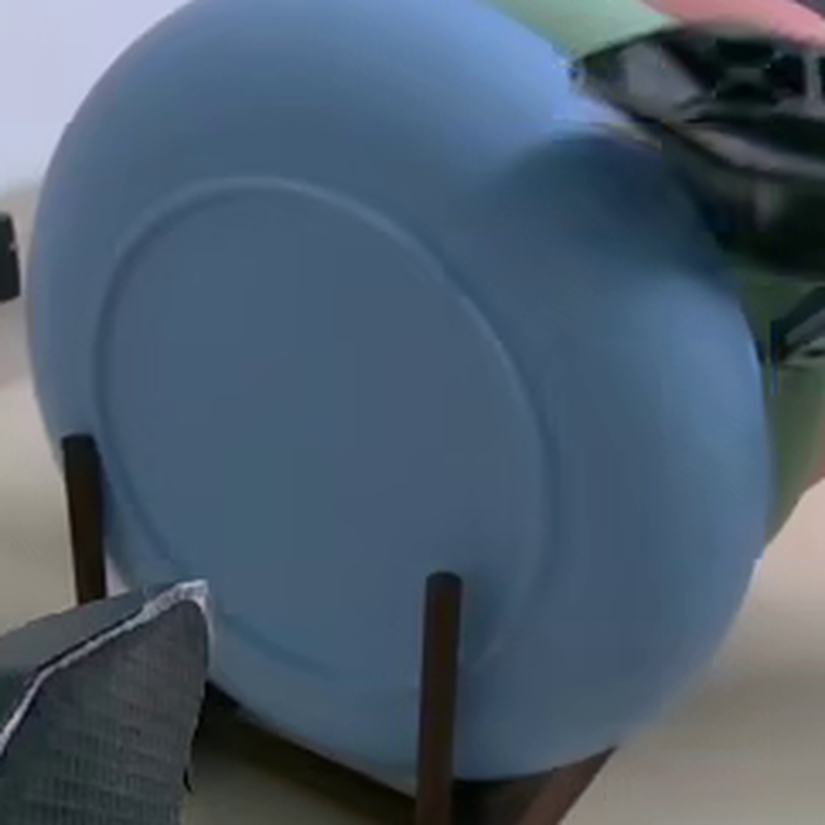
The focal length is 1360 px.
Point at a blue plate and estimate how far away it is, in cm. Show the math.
Position in the image: (383, 318)
Edges: (123, 59), (677, 689)
Size in pixels = sqrt((677 - 123)**2 + (689 - 59)**2) = 839 px
Real size ~ 17.1 cm
Depth = focal length * real size / size in pixels = 1360 * 17.1 / 839 = 27.7 cm
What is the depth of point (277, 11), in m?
0.256
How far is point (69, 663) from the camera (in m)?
0.078
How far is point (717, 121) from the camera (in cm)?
23.8
